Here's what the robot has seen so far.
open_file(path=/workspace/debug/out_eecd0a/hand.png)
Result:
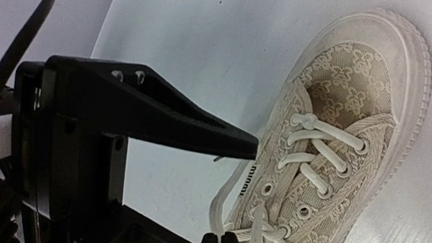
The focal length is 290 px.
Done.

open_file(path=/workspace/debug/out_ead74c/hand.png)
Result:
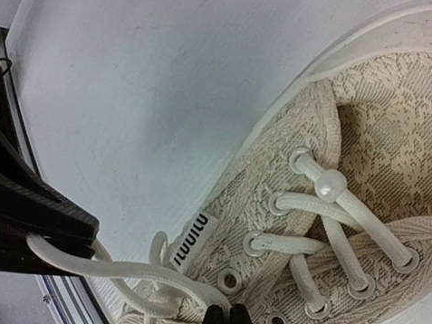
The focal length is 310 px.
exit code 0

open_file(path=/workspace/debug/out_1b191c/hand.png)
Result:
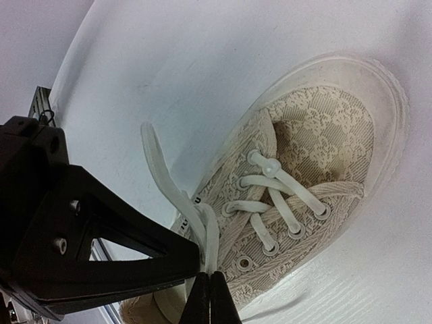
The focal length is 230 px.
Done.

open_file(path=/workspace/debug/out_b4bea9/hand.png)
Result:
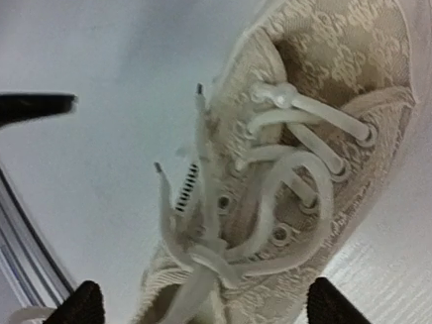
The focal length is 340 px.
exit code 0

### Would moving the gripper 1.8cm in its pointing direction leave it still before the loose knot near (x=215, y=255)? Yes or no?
yes

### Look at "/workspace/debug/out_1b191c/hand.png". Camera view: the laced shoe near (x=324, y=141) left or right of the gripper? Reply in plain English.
Relative to the gripper, the laced shoe near (x=324, y=141) is on the right.

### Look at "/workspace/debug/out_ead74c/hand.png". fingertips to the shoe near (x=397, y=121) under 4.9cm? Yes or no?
no

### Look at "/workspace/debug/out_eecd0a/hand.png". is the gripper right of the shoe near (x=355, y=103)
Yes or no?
no

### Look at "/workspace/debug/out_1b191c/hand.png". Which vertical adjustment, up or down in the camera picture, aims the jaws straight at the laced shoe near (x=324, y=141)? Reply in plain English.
In image space, the end effector points at the laced shoe near (x=324, y=141) after moving up.

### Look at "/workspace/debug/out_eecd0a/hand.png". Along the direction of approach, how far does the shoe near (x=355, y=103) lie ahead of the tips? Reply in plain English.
The approach-axis offset between the TCP and the shoe near (x=355, y=103) is 8.3cm.

